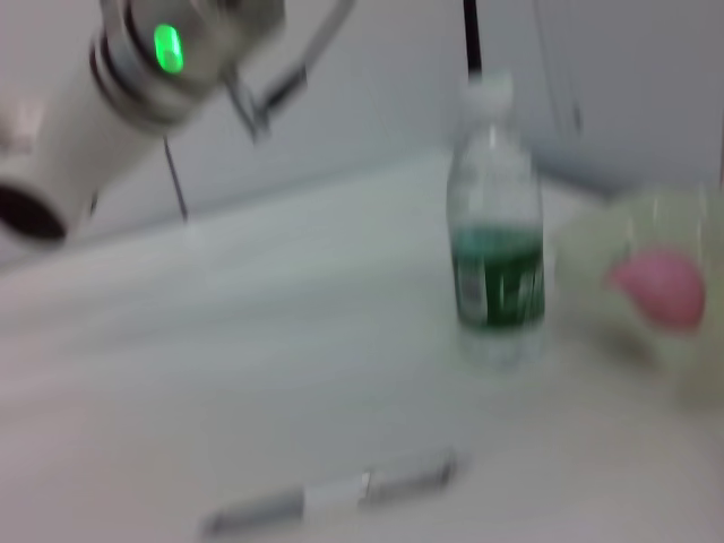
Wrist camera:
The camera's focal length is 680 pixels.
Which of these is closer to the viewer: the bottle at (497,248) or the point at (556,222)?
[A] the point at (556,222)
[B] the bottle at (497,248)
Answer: B
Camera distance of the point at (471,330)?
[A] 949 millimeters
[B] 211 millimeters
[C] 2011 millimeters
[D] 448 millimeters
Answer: D
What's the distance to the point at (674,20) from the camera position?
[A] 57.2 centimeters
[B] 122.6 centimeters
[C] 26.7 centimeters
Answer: A
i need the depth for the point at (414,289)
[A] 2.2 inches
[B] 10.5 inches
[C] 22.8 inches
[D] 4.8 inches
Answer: C
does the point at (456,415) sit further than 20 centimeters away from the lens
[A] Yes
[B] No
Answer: A
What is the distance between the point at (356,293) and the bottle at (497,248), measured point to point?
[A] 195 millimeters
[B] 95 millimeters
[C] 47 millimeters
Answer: A
